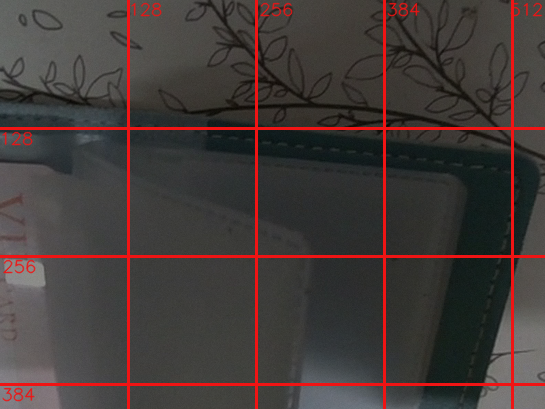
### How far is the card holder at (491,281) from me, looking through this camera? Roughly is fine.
Approximately 4 inches.

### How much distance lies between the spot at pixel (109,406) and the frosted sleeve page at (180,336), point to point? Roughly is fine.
approx 1 inch

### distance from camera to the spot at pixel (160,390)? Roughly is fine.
4 inches or so.

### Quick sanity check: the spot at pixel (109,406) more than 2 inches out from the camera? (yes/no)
Yes.

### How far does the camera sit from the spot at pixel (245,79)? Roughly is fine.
Its depth is about 4 inches.

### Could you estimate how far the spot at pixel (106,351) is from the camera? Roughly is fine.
4 inches.

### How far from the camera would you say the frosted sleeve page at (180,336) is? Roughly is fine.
Estimated at 4 inches.

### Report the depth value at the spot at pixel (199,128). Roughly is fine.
The depth is 4 inches.

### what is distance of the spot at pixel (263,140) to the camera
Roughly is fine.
Roughly 4 inches from the viewpoint.

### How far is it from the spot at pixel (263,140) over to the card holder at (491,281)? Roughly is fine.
Just about 2 inches.

